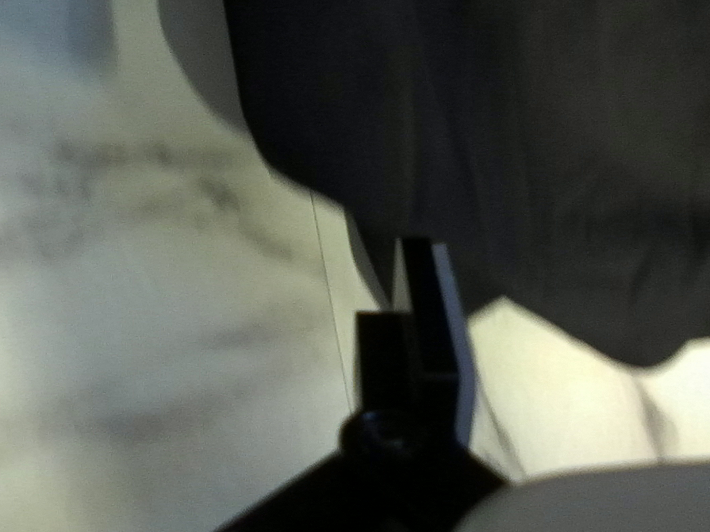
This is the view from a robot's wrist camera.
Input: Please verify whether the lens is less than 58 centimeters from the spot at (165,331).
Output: Yes.
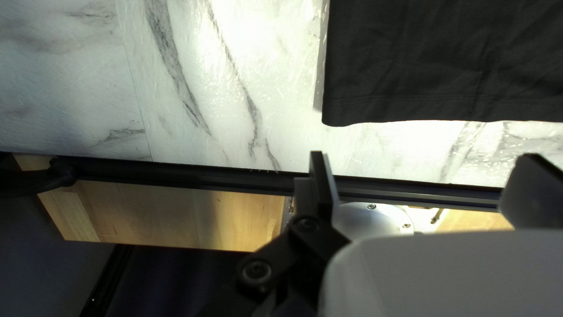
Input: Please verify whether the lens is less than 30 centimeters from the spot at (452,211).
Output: No.
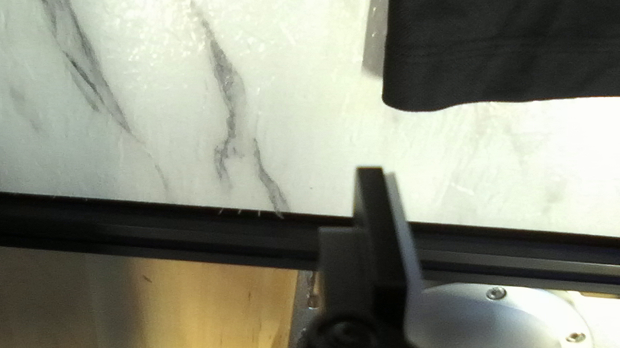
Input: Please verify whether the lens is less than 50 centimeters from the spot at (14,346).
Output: Yes.
